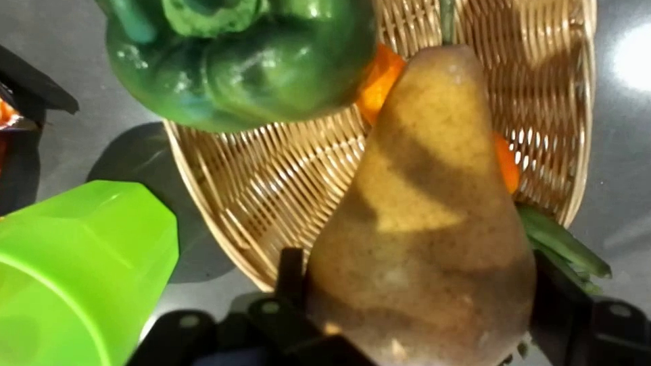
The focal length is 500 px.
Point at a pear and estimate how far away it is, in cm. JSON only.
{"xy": [422, 215], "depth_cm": 13.2}
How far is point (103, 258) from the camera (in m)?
0.19
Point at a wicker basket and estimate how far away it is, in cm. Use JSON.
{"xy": [285, 188], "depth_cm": 24.5}
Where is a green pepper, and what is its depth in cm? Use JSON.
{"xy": [241, 60], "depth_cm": 13.0}
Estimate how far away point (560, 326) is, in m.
0.14
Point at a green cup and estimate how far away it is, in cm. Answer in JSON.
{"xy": [106, 250], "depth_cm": 19.9}
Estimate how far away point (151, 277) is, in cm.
22.8
